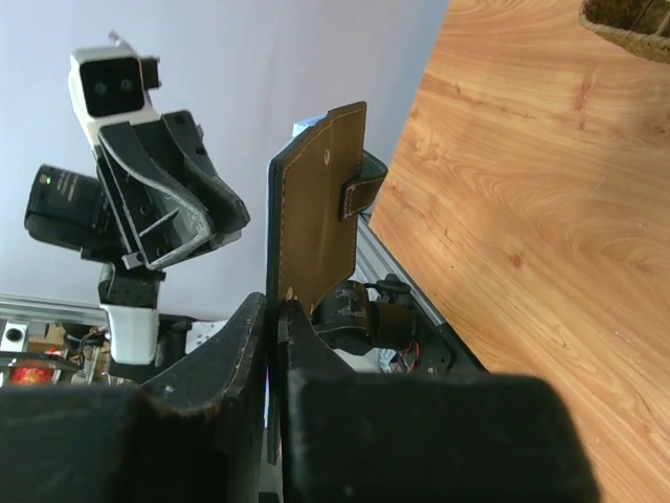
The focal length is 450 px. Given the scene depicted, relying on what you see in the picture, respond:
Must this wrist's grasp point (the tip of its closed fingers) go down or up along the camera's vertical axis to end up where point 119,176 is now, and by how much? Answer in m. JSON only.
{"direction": "up", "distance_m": 0.066}

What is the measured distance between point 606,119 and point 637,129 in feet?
0.104

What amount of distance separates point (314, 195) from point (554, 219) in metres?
0.368

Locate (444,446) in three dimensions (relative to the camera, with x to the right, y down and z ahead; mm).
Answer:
(8, 14, 32)

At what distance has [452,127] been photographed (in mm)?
625

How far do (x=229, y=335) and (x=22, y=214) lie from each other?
2.599 feet

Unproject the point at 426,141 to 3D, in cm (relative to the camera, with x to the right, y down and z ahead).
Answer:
(13.4, -16.2, 67.9)

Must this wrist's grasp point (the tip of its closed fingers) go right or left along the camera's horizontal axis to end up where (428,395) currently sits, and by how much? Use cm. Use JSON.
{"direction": "right", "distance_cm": 2.7}

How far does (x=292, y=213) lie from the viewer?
132 millimetres

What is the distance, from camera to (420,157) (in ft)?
2.258

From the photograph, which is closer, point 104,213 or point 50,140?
point 104,213

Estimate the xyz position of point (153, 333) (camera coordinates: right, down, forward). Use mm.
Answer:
(-211, 95, 503)

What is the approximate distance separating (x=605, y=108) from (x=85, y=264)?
798mm

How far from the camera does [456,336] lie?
55.8 cm

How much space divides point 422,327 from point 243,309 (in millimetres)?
503

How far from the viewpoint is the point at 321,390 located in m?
0.034

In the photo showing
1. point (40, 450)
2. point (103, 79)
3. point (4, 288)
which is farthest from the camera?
point (4, 288)

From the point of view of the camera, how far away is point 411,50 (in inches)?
29.70

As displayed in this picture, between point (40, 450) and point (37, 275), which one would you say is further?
point (37, 275)

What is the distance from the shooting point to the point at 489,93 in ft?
1.856

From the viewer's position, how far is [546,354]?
43.2 centimetres

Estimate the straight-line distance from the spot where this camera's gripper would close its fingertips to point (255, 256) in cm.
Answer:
73.0

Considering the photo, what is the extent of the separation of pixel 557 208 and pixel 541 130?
0.089m

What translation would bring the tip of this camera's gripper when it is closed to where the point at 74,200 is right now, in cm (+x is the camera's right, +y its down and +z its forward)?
(-18.6, -5.7, 18.9)

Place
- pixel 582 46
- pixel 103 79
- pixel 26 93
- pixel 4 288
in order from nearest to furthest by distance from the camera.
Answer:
1. pixel 103 79
2. pixel 582 46
3. pixel 26 93
4. pixel 4 288

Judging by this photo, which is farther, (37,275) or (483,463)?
(37,275)

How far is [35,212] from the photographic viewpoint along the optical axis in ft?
1.074
